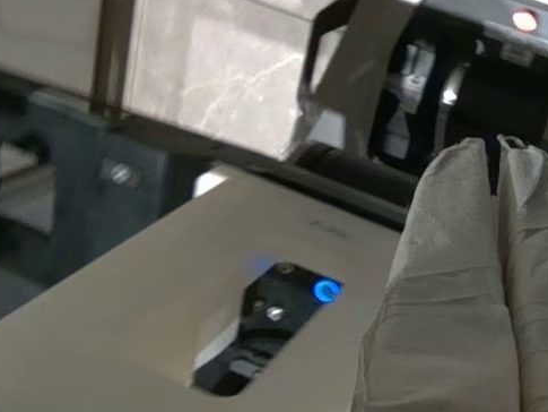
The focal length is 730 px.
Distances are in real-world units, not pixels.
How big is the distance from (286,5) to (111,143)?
0.778 meters

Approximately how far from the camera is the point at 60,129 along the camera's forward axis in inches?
20.82

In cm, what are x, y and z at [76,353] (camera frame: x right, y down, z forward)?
(-7.6, 5.9, 31.0)

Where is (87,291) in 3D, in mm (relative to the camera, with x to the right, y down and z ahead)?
(-80, 38, 346)

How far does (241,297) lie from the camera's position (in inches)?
14.25

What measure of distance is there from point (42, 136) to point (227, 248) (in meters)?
0.205

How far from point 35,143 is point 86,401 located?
0.970ft

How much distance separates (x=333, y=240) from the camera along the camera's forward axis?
41.7 cm

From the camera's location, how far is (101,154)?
0.520 meters

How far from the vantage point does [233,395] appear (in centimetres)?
30.6

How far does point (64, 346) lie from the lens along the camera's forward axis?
1.023ft

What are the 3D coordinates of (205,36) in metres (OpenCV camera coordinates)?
(-0.112, -0.297, 1.325)

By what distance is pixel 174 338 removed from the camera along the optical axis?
0.328m

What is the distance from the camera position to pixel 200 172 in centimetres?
49.1

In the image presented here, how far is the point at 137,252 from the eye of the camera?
0.380 m
